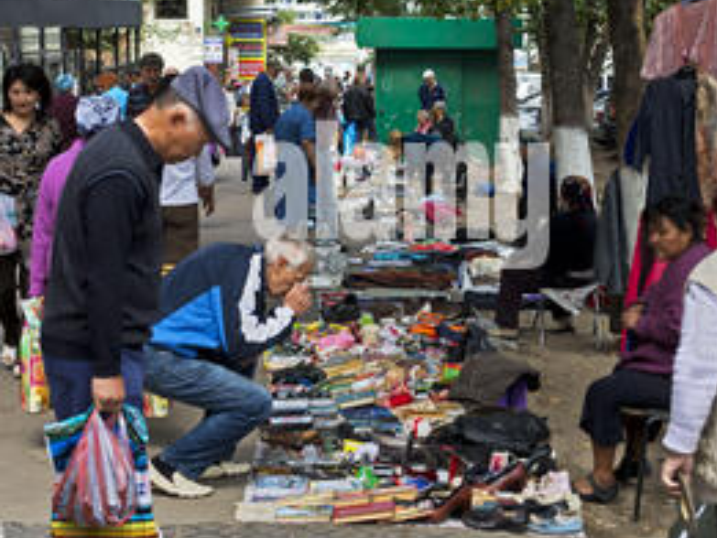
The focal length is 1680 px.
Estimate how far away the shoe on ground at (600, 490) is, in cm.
854.7
